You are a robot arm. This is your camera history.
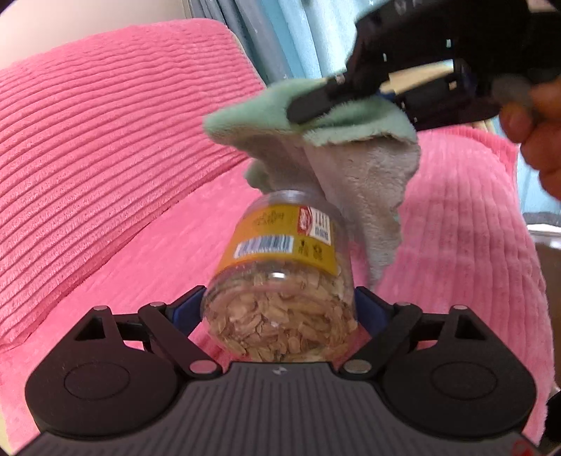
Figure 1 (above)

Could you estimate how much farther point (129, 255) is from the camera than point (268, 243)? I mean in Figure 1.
18.3 cm
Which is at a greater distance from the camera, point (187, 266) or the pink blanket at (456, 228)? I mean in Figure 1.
point (187, 266)
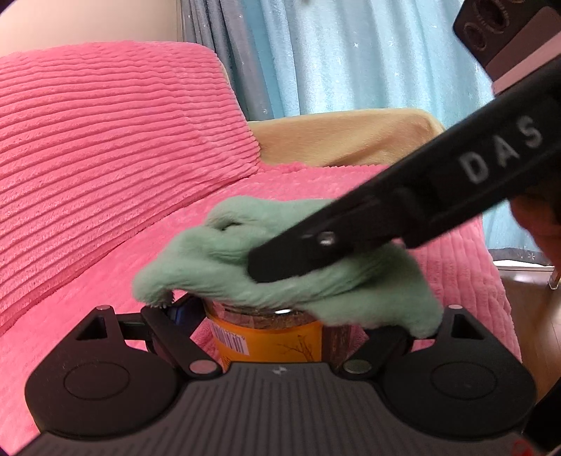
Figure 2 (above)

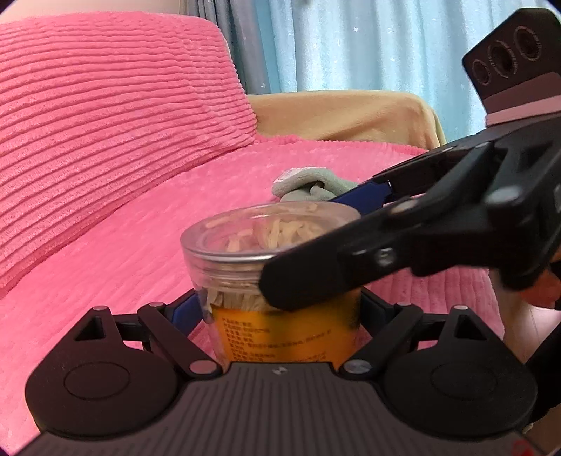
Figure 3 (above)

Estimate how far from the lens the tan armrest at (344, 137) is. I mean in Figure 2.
61.2 cm
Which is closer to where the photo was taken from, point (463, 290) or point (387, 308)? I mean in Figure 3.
point (387, 308)
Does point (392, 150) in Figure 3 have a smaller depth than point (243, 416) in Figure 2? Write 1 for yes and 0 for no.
0
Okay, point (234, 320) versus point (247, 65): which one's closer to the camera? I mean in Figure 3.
point (234, 320)
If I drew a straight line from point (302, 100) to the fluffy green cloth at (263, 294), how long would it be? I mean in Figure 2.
73.4 cm
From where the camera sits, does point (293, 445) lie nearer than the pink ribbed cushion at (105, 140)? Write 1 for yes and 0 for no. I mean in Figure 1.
1
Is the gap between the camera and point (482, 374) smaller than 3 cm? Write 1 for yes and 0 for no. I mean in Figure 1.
0
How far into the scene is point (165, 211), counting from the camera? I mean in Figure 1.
39.1 cm
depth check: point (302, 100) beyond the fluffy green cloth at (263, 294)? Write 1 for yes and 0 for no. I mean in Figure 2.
1
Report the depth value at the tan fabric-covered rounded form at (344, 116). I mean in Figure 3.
62.4 cm
